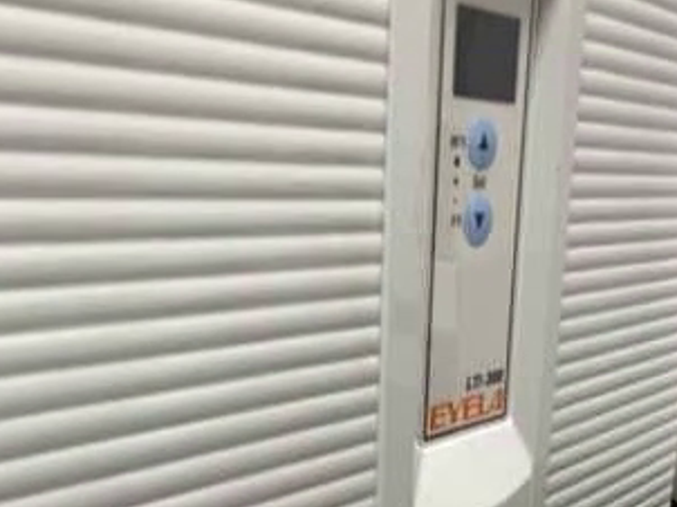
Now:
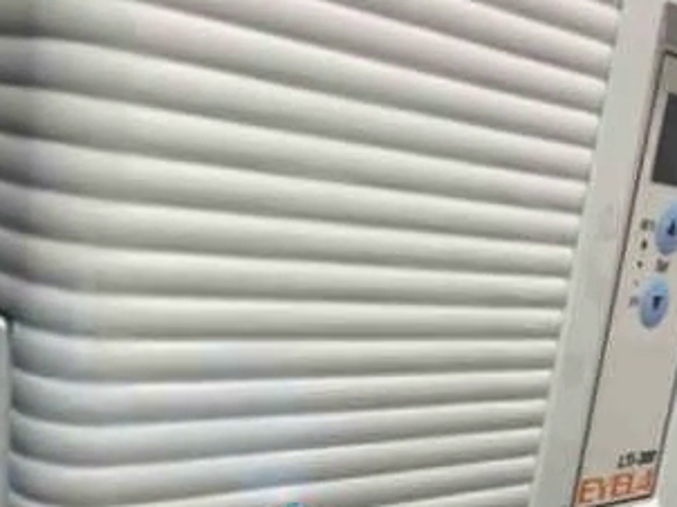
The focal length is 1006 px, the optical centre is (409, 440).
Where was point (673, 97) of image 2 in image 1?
[463, 8]
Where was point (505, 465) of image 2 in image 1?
[346, 398]
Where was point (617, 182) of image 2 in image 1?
[419, 99]
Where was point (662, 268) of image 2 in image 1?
[479, 184]
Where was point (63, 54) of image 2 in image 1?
out of view
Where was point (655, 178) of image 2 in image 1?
[458, 93]
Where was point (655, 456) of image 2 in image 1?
[503, 375]
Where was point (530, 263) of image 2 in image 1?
[339, 188]
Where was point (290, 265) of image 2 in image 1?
[75, 207]
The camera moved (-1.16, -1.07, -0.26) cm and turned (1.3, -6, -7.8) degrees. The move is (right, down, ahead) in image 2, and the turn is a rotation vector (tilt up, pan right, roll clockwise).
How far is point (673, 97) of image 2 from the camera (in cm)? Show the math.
Same point in image 1: (463, 8)
Lens distortion: small
Without the rotation = (463, 8) rotated by (-1.3, 6, 7.8) degrees = (626, 47)
Parallax in y = 47 − 97 = -50 px
Pixels from centre = 47 − 440 = -393 px
Depth = (focal length × move down − pixels from centre × move ahead) / parallax = (1006 × (-1.07) − (-393) × (-0.26)) / (-50) = (-1076.42 − 102.18) / (-50) = -1178.6 / (-50) = 23.6 cm
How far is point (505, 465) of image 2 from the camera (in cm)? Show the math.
Same point in image 1: (346, 398)
Lens distortion: small
Without the rotation = (346, 398) rotated by (-1.3, 6, 7.8) degrees = (456, 420)
Parallax in x = 456 − 505 = -49 px
Pixels from centre = 456 − 409 = 47 px
Depth = (focal length × move right − pixels from centre × move ahead) / parallax = (1006 × (-1.16) − 47 × (-0.26)) / (-49) = (-1166.96 − (-12.22)) / (-49) = -1154.74 / (-49) = 23.6 cm
